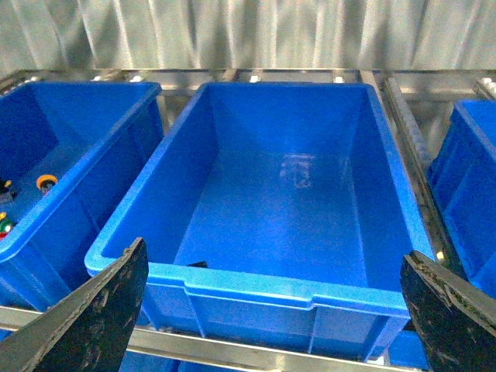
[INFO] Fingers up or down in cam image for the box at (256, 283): down
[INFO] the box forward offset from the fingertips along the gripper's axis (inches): 5.1
